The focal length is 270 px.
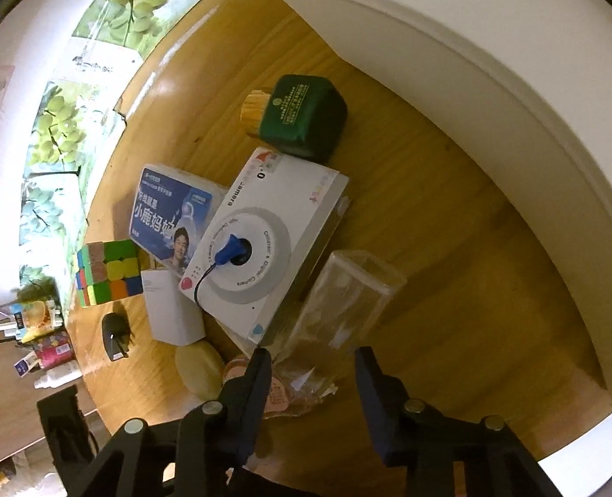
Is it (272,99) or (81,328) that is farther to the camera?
(81,328)

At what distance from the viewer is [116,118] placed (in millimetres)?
240

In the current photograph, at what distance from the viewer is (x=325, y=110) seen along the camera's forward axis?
0.113m

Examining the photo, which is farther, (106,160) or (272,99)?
(106,160)

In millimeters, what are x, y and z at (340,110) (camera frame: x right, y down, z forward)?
(17, -70, 125)

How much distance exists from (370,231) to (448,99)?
7.9 centimetres

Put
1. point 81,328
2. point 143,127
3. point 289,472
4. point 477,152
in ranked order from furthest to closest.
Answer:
1. point 81,328
2. point 143,127
3. point 289,472
4. point 477,152

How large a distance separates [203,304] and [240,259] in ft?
0.100

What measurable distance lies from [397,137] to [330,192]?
48 mm

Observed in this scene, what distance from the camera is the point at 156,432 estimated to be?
0.060m

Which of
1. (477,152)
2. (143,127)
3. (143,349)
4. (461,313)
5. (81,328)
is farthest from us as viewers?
(81,328)

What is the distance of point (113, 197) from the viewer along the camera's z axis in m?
0.246

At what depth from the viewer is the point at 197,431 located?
2.31 inches

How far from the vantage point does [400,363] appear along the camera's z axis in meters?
0.133

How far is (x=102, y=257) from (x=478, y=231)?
0.898 feet

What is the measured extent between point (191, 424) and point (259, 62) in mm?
205

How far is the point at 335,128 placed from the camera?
0.127 m

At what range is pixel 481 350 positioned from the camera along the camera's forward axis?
0.113 m

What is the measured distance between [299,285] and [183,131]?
0.161 m

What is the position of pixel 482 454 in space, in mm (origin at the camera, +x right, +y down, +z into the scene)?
(49, 54, 46)

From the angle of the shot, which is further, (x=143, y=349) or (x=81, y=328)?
(x=81, y=328)

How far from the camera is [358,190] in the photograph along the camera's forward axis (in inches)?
5.40

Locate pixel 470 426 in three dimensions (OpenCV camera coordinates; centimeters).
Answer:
(4.9, 5.1, 5.7)
